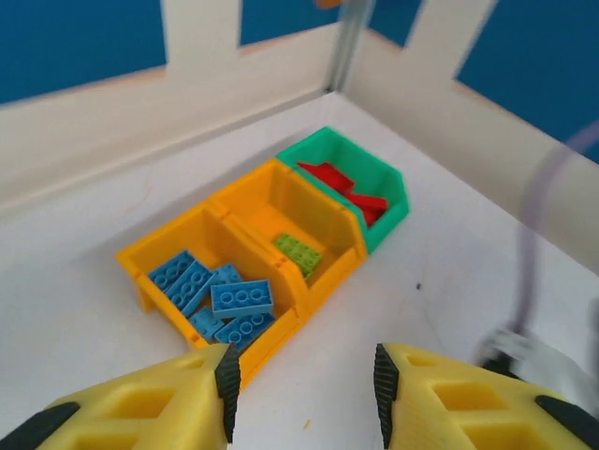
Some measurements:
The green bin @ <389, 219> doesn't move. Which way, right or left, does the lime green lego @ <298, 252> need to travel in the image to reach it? right
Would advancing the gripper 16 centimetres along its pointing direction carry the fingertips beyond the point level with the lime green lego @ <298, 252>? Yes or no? No.
